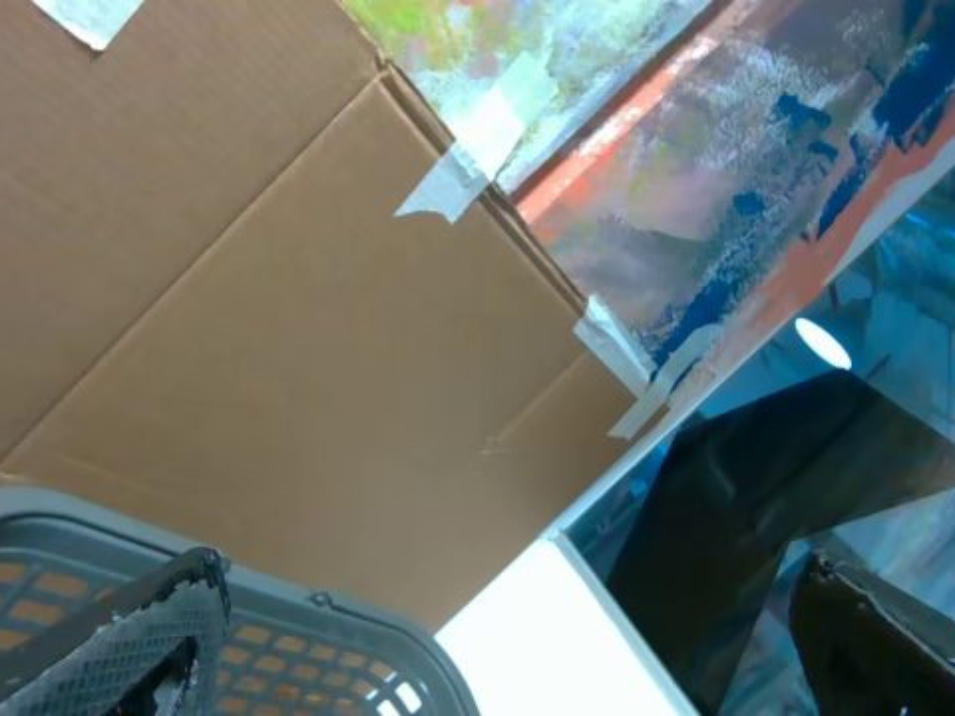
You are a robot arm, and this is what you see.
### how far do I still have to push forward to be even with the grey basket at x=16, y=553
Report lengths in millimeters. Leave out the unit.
199

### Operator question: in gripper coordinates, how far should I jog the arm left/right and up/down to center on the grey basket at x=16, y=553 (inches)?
left 10.7, then down 7.1

